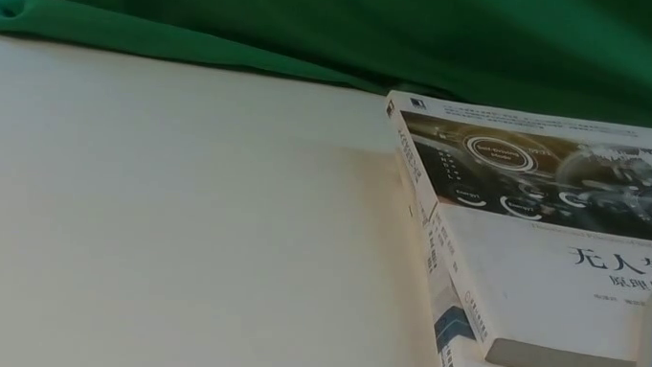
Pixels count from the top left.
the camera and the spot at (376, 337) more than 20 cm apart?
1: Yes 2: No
1
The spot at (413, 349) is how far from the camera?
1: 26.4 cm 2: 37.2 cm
2
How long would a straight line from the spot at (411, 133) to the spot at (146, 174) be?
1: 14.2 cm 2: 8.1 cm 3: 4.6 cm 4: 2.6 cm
1
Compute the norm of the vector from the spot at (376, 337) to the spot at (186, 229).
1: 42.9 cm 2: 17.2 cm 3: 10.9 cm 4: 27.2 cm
3
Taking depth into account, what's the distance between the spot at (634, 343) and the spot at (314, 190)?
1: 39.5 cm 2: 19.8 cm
2
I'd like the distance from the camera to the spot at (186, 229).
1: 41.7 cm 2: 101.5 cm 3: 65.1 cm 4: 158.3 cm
1
